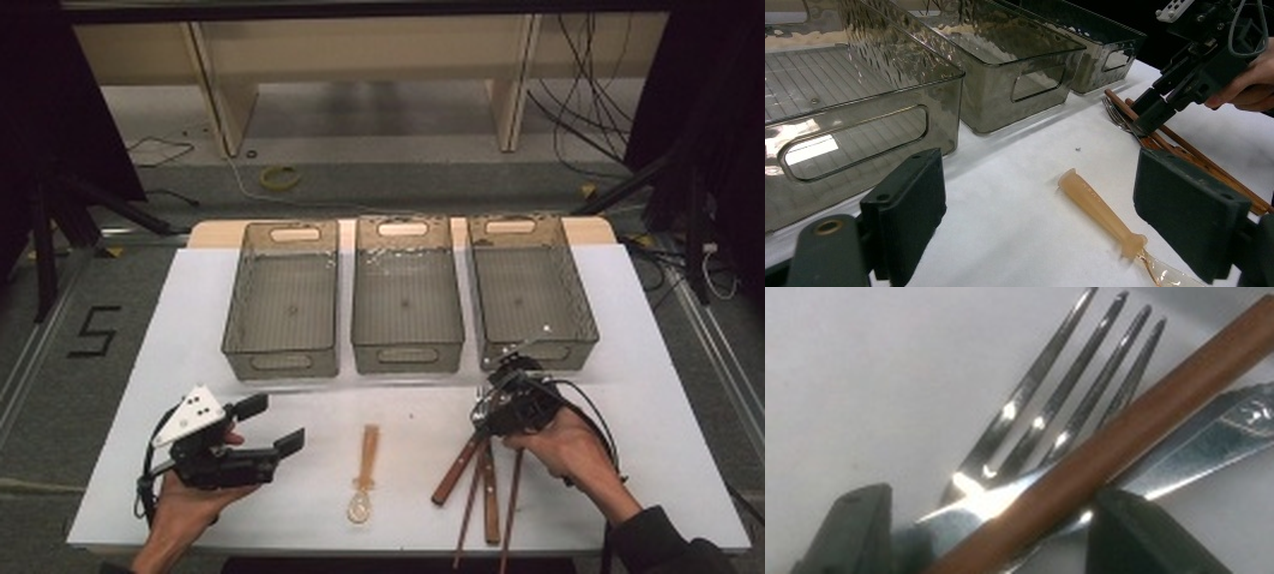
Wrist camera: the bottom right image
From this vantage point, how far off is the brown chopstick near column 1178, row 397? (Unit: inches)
4.3 inches

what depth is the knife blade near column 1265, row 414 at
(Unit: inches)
4.5 inches

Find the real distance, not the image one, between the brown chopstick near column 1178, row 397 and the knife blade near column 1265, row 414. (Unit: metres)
0.018 metres

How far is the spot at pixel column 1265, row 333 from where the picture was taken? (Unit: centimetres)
10.7 centimetres

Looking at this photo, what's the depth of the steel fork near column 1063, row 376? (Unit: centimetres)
12.2 centimetres

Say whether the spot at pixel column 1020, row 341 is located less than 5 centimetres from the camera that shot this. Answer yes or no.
no

